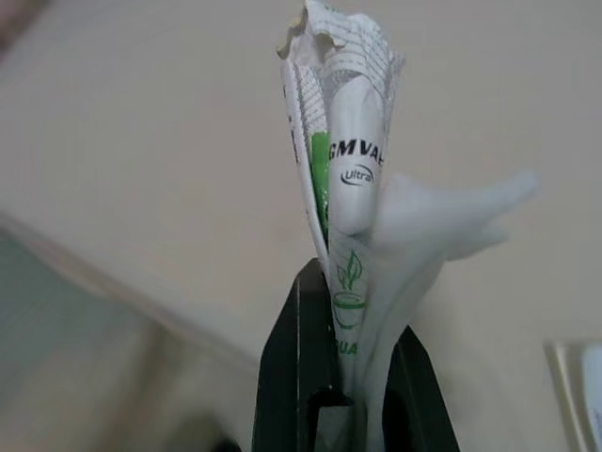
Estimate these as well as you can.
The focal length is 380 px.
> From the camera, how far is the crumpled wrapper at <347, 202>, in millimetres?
Roughly 71 millimetres.
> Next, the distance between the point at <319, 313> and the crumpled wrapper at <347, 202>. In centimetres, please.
Looks like 2.2 centimetres.
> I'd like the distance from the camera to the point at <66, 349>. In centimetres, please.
The point at <66, 349> sits about 87.6 centimetres away.
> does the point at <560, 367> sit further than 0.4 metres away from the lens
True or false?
False
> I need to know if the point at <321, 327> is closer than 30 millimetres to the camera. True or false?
False
